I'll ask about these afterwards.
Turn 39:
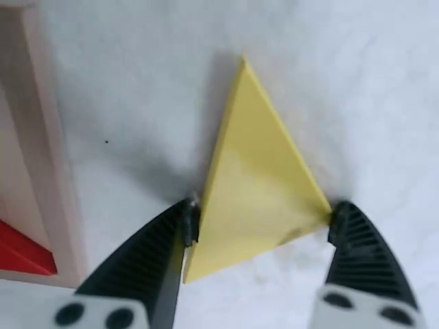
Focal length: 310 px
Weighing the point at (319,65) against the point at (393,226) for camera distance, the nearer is the point at (319,65).
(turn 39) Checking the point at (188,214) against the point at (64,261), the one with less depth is the point at (188,214).
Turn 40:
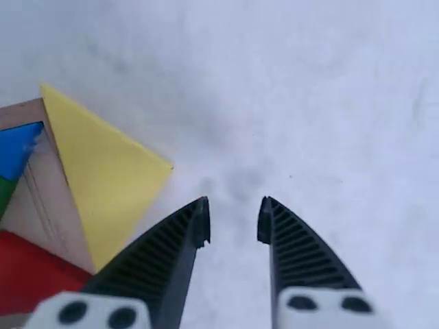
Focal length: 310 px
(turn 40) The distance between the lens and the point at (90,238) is 177 millimetres.
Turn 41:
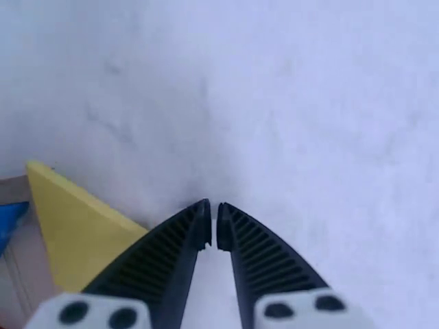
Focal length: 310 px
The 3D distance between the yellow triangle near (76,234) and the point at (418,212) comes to 144 millimetres.
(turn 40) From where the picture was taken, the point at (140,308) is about 75 millimetres away.
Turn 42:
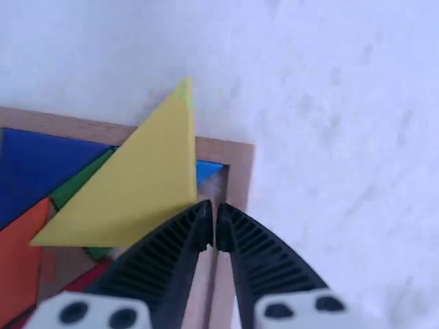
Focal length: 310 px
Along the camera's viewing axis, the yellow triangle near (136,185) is 138 millimetres out.
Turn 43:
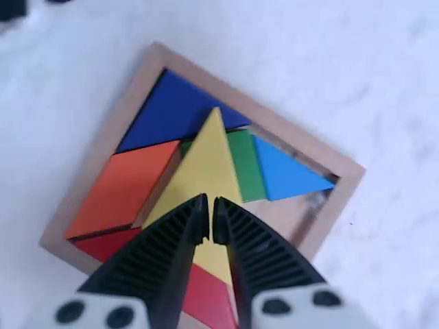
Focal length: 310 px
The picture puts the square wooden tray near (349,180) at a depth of 173 millimetres.
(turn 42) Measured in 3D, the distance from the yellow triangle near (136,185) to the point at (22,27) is 100 millimetres.
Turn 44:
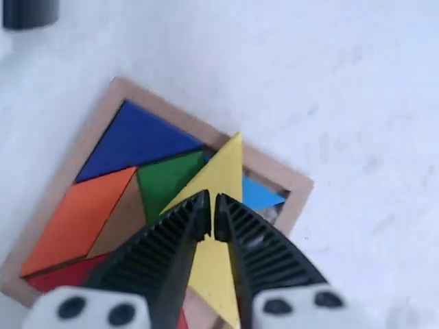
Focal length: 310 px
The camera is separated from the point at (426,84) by 205 millimetres.
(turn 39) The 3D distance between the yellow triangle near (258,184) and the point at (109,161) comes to 56 millimetres.
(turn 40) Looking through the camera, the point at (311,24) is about 145 millimetres away.
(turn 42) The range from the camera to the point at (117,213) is 139 millimetres.
